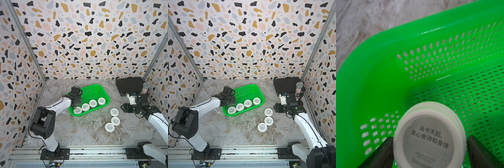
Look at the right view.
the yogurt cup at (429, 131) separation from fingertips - 1.8 centimeters
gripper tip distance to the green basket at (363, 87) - 8.3 centimeters
